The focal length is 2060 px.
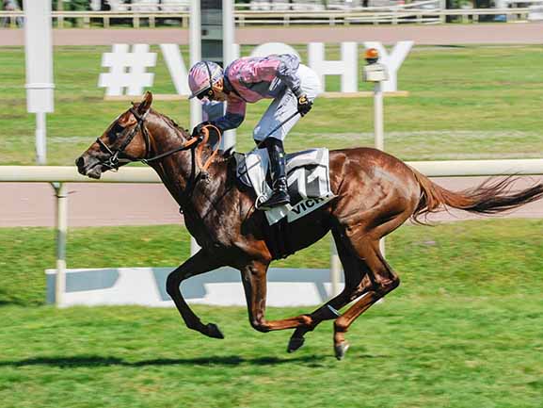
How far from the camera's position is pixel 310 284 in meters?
16.0

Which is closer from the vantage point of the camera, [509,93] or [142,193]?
[142,193]

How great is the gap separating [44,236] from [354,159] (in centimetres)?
629

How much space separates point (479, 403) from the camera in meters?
10.9

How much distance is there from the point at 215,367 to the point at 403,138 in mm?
18383

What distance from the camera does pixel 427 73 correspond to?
43.7 meters

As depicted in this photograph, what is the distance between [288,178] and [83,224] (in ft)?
24.0

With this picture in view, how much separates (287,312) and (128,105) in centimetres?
1931

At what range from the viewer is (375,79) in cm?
1473

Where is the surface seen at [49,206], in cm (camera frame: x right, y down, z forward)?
(-229, 3, 2121)

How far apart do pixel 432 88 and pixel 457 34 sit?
1753 cm

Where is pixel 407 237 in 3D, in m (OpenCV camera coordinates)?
(1.23, 0.30, 18.50)

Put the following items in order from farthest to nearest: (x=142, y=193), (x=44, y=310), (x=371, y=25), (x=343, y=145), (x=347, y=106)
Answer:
(x=371, y=25)
(x=347, y=106)
(x=343, y=145)
(x=142, y=193)
(x=44, y=310)

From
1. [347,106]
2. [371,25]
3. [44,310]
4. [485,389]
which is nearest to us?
[485,389]

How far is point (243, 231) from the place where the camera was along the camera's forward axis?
1247 centimetres

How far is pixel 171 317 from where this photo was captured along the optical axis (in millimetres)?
14987

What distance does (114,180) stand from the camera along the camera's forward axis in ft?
51.4

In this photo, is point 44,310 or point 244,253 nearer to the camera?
point 244,253

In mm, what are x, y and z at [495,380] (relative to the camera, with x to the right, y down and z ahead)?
(1277, 1003, 11719)

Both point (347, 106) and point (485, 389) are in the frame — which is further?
point (347, 106)

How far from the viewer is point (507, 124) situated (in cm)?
3312

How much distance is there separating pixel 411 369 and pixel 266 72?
1.97 meters

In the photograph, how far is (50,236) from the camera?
18.7 m
